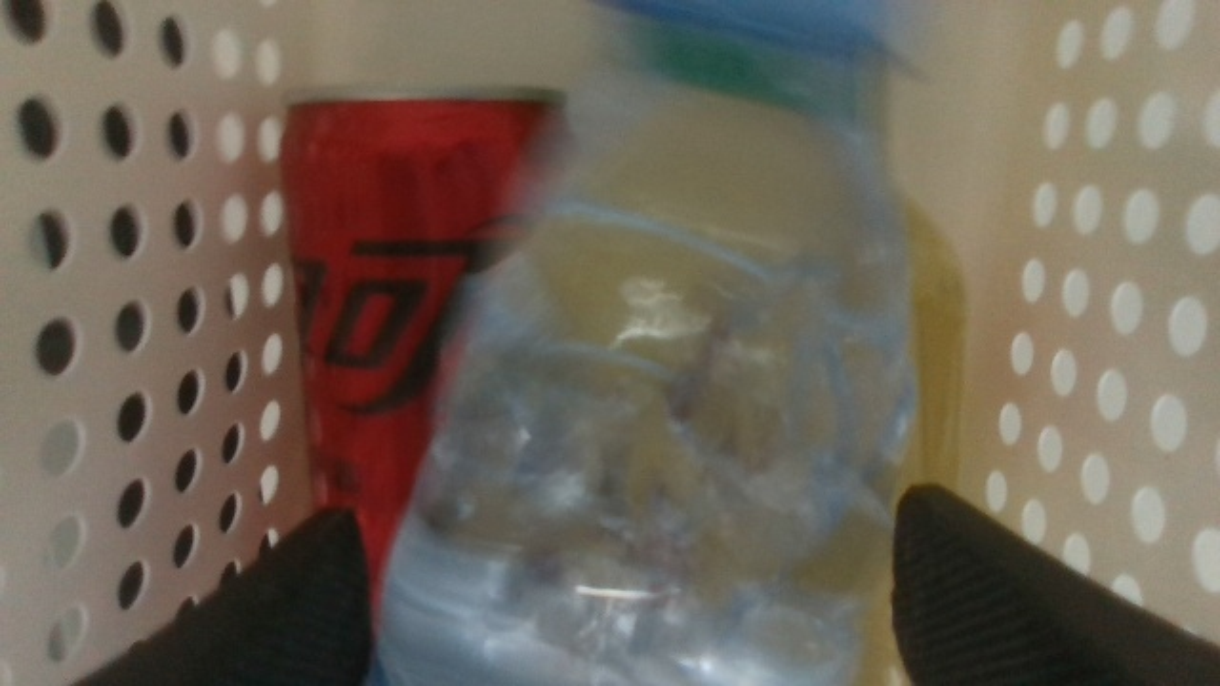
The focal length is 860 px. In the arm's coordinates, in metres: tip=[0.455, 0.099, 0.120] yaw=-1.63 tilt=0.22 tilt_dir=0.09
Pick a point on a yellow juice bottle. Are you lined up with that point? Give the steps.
Yellow juice bottle: at (931, 343)
Where the gripper would land: (639, 484)
Offset right in the image ≈ 0.067 m
Offset up in the image ≈ 0.016 m
Image right, in the arm's axes = (cos(yaw), sin(yaw)) = (cos(-1.63), sin(-1.63)) = (-0.059, -0.998)
Image up, in the arm's axes = (-sin(yaw), cos(yaw)) = (0.998, -0.059)
Move = offset right · image right + offset up · image up = 0.067 · (-0.059, -0.998) + 0.016 · (0.998, -0.059) = (0.012, -0.068) m
Goal = tip + move = (0.455, 0.099) + (0.012, -0.068) = (0.467, 0.031) m
Length of the move = √(0.012² + (-0.068)²) = 0.069 m
Lined up (within 0.02 m)? 0.069 ≥ 0.02, so no
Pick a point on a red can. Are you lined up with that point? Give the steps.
Red can: at (391, 303)
Where the gripper would land: (639, 484)
Offset right in the image ≈ -0.044 m
Offset up in the image ≈ 0.033 m
Image right, in the arm's axes = (cos(yaw), sin(yaw)) = (cos(-1.63), sin(-1.63)) = (-0.059, -0.998)
Image up, in the arm's axes = (-sin(yaw), cos(yaw)) = (0.998, -0.059)
Move = offset right · image right + offset up · image up = -0.044 · (-0.059, -0.998) + 0.033 · (0.998, -0.059) = (0.036, 0.042) m
Goal = tip + move = (0.455, 0.099) + (0.036, 0.042) = (0.491, 0.141) m
Length of the move = √(0.036² + 0.042²) = 0.055 m
Lined up (within 0.02 m)? 0.055 ≥ 0.02, so no
